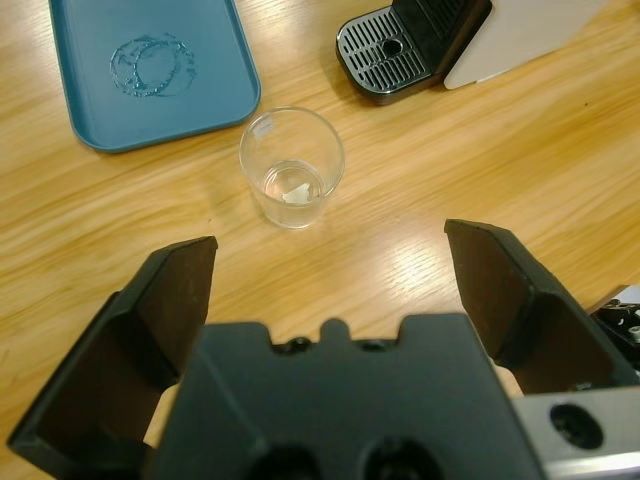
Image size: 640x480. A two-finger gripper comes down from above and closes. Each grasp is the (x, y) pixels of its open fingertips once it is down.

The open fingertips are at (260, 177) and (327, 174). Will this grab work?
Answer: No

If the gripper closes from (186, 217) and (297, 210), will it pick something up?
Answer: No

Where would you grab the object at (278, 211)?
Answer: [[240, 169], [344, 176]]

